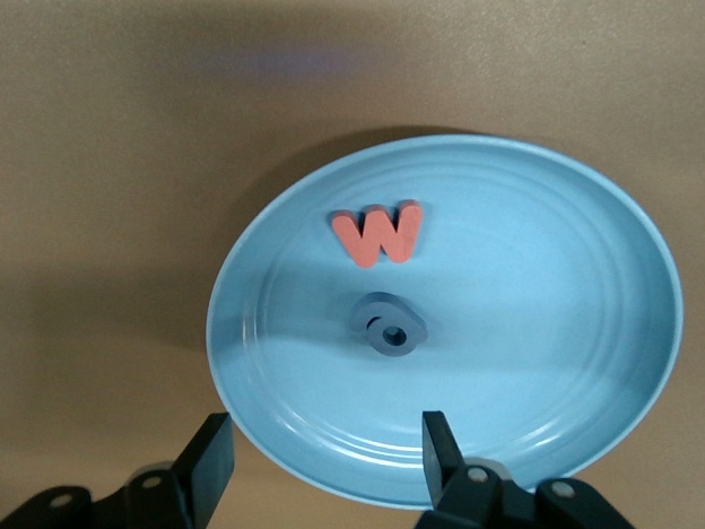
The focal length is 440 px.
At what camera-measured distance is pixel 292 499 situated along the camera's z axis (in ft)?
0.898

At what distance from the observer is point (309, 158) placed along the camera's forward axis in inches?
6.79

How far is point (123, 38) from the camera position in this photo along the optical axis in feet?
0.510

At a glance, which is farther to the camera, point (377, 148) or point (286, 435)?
point (286, 435)

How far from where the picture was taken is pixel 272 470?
0.261m

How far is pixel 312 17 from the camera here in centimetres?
15.0

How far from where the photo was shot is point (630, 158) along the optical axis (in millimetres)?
166

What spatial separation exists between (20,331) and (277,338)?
13.3 cm

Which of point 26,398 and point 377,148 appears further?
point 26,398

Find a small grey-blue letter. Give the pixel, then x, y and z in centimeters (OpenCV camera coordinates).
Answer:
[390, 327], at (1.7, 2.9, 20.0)

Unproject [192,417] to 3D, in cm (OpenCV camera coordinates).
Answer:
(-8.9, 8.6, 24.4)

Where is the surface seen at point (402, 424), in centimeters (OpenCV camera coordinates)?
(2.7, 8.5, 23.1)

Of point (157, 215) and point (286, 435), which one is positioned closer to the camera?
point (157, 215)

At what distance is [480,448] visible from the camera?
23.1 cm

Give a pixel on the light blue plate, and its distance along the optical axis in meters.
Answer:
(534, 369), 0.211 meters

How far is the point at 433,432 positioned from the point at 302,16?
144 millimetres

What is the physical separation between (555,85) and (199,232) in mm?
152

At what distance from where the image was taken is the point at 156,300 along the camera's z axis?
0.207 metres

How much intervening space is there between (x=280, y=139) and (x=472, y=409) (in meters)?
0.163
